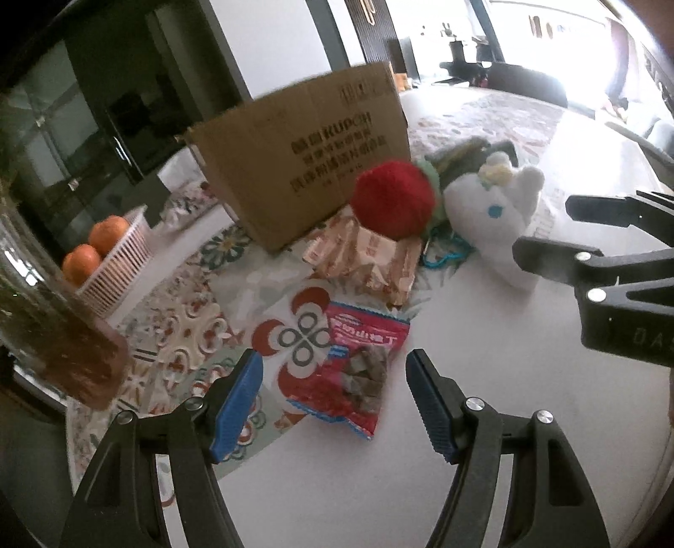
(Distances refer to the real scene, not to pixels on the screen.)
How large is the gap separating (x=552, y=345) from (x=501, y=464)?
0.088 m

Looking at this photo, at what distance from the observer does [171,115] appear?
1069mm

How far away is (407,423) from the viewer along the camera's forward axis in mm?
135

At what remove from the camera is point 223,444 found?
0.212 ft

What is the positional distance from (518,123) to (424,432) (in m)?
0.629

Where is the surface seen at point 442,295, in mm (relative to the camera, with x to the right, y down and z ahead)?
(83, 7, 185)

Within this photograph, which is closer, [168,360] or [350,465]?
[350,465]

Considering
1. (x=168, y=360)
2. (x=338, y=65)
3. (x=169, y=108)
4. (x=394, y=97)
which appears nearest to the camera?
(x=168, y=360)

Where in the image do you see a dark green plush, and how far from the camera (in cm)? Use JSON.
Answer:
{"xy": [464, 151], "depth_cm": 20.9}

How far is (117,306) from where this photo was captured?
0.334 m

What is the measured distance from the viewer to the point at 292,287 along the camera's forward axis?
0.774 ft

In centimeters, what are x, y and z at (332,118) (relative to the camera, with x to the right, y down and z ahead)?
(-0.2, -16.9, 22.1)

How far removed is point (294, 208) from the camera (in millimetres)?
253

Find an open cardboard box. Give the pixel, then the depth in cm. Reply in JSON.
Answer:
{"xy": [303, 163], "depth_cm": 23.2}

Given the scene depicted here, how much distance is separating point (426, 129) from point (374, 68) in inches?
10.39

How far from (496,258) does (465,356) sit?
0.252 ft

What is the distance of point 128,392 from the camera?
206 mm

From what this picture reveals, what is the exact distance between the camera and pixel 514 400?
0.392 ft

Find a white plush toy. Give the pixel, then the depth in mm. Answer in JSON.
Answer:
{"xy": [493, 210], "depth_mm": 162}

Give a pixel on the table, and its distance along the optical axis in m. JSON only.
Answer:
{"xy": [337, 497], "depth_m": 0.115}

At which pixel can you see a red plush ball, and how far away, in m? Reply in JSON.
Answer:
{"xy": [394, 202], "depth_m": 0.195}

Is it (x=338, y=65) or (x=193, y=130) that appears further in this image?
(x=338, y=65)

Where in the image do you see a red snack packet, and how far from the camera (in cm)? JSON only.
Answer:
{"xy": [358, 372], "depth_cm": 14.5}
